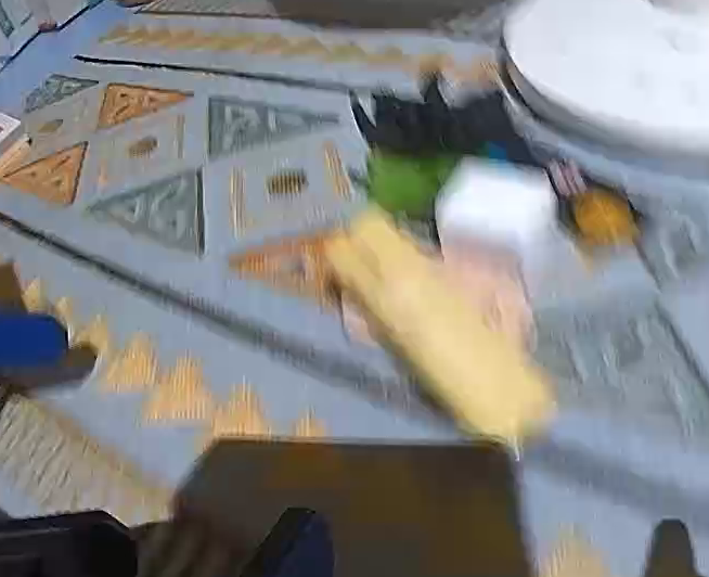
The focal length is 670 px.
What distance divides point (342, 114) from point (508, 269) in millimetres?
136

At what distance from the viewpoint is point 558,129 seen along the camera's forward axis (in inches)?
9.84

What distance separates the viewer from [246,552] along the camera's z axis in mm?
170

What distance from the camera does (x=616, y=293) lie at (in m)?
0.193

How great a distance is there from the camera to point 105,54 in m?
0.425

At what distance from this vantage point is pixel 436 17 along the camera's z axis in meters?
0.337

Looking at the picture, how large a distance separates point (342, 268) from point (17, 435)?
0.455 ft

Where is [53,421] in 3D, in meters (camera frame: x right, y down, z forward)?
(-0.111, 0.044, 0.221)

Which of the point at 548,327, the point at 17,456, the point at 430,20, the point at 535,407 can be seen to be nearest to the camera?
the point at 535,407

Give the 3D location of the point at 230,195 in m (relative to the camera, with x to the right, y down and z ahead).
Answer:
(-0.052, -0.038, 0.273)

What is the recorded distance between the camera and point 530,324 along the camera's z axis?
0.194 meters

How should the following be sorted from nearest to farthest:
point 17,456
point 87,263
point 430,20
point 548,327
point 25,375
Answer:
point 548,327 → point 17,456 → point 25,375 → point 87,263 → point 430,20

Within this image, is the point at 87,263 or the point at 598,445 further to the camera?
the point at 87,263

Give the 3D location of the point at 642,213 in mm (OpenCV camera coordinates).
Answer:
(97, -27, 212)

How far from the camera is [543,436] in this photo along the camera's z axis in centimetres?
16.9

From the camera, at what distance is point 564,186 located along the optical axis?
21.4 cm

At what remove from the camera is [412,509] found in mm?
166

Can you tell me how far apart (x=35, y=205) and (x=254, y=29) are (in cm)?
16.1

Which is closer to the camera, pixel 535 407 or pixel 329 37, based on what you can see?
pixel 535 407

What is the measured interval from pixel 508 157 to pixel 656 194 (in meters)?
0.057

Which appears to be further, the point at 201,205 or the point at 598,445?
the point at 201,205

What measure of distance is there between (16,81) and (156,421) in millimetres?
375

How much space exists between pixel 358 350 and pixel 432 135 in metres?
0.070
